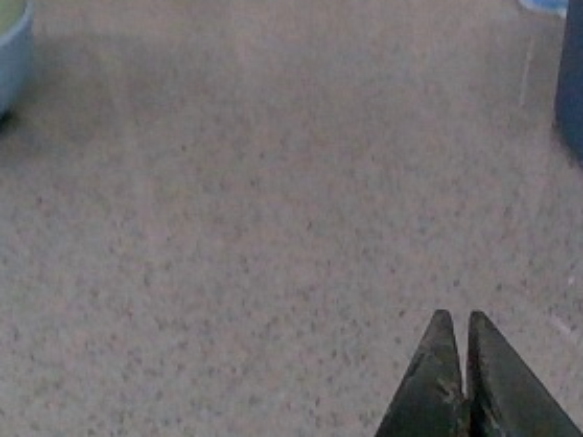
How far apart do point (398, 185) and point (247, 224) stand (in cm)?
7.0

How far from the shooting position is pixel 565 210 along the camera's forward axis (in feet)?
1.148

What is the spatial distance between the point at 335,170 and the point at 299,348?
0.110 metres

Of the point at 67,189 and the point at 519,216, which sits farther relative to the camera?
the point at 67,189

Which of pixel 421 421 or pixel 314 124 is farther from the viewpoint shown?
pixel 314 124

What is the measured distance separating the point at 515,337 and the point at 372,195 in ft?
0.325

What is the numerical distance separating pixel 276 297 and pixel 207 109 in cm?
14.7

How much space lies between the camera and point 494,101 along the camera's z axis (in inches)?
16.74

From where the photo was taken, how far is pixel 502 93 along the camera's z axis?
43.1 centimetres

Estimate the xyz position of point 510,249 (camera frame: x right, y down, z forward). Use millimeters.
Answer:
(89, 13, 333)

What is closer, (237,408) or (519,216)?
(237,408)

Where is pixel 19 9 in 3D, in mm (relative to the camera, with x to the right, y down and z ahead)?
(-125, -97, 389)

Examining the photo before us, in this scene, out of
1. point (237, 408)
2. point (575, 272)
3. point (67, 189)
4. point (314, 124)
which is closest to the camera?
point (237, 408)

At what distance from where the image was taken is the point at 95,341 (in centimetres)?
30.6

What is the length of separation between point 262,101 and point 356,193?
9.5 centimetres

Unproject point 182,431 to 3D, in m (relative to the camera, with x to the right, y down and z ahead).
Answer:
(-0.033, 0.067, 0.273)

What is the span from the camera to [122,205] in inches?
14.60

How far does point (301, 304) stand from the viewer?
12.39 inches

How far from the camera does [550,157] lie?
382 millimetres

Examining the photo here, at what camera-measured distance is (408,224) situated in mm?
349

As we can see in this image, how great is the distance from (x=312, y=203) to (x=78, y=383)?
0.409ft

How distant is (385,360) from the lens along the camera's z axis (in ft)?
0.952

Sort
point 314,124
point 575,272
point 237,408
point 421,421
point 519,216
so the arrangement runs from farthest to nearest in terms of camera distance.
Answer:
point 314,124 > point 519,216 > point 575,272 > point 237,408 > point 421,421
